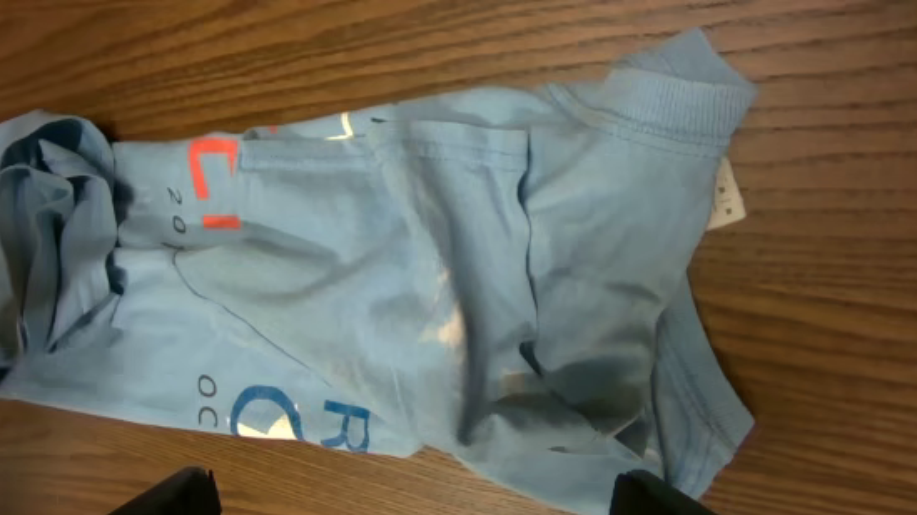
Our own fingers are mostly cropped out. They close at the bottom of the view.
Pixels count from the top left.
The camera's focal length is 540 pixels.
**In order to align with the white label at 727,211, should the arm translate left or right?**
right

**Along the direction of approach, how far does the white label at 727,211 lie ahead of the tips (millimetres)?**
136

